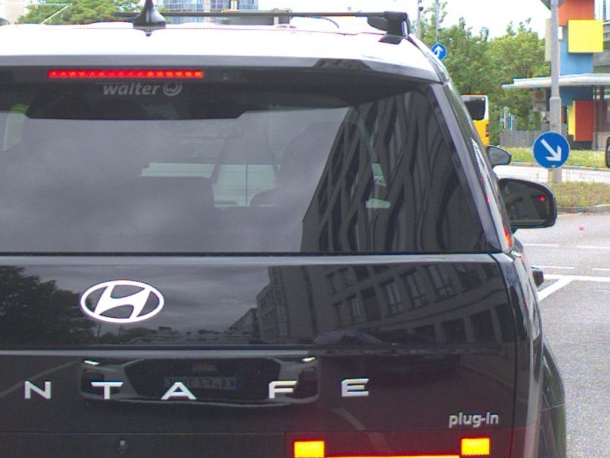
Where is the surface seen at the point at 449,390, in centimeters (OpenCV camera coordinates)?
(28, 32, 489)

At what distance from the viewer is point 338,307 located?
488 cm

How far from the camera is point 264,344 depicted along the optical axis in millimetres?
4828

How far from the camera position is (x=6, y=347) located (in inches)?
193

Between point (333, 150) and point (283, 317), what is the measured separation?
0.40m

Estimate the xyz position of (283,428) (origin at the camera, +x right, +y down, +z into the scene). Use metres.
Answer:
(-0.04, 0.39, 4.93)

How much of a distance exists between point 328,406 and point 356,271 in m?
0.28

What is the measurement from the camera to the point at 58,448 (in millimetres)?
4961

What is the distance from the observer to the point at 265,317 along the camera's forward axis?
15.9 ft

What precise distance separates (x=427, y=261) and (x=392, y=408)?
30cm

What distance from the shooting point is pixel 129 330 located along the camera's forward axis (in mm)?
5043

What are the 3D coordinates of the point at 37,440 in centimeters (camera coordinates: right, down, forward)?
(-53, 42, 497)

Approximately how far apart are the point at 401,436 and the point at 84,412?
0.64 m

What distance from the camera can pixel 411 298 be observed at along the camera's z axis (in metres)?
4.87

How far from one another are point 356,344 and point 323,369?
0.26 feet

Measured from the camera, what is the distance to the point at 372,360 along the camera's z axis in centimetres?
475

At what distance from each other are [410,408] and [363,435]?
0.41 feet

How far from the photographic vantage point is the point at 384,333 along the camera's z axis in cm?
495
